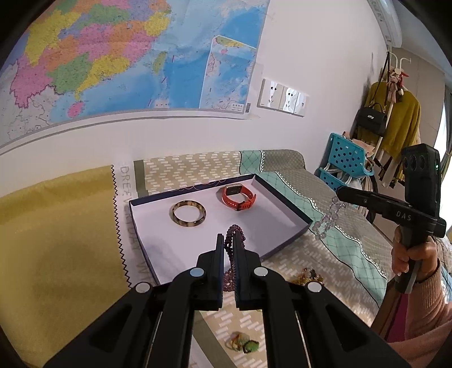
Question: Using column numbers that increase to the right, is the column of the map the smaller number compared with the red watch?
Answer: yes

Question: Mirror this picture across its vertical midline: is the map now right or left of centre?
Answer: right

